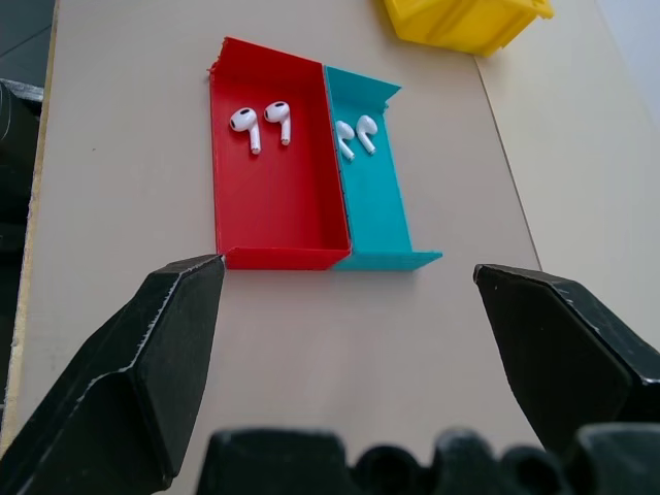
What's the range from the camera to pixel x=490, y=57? around 0.486 metres
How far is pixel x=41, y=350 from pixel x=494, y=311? around 0.191 metres
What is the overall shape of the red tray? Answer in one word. Rectangular
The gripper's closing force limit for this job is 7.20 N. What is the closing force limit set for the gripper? The gripper's closing force limit is 7.20 N.
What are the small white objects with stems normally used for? They are worn in the ears to listen to audio.
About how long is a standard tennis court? A standard tennis court is about 23.8 metres (78 feet) long.
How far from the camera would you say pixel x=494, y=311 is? around 0.095 metres
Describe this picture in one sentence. Two white earbuds lie in a red tray and two more in a teal tray beside it on a pale tabletop, with black gripper jaws in front and part of a yellow container at the top.
